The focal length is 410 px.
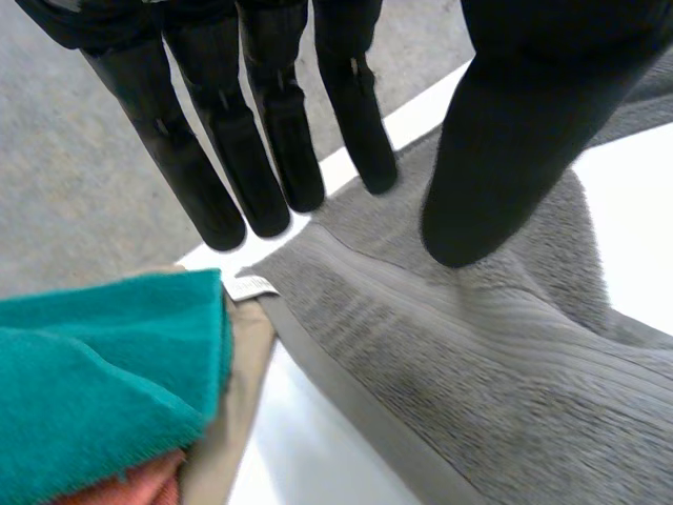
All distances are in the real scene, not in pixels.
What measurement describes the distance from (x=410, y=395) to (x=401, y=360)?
25mm

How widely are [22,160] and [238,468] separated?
0.506 meters

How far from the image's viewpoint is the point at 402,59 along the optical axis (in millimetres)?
742

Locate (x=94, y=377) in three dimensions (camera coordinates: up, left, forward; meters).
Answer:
(-0.067, 0.135, 0.228)

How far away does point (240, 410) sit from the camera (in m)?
0.263

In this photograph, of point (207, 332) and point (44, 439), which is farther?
point (207, 332)

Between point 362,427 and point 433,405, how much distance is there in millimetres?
42

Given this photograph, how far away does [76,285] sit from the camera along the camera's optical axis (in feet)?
1.880

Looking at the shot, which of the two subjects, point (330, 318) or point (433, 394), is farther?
point (330, 318)

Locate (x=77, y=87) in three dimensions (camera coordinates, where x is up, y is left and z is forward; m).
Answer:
(0.215, 0.333, 0.523)

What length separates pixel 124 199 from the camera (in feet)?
1.908

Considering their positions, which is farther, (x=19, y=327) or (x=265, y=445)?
(x=19, y=327)

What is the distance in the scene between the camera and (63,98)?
520 millimetres

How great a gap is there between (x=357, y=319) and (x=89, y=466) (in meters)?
0.171

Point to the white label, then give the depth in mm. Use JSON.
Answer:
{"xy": [253, 287], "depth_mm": 356}

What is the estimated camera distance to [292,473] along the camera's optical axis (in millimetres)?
217

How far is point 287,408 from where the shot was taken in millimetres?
252

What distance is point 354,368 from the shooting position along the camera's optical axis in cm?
25.6
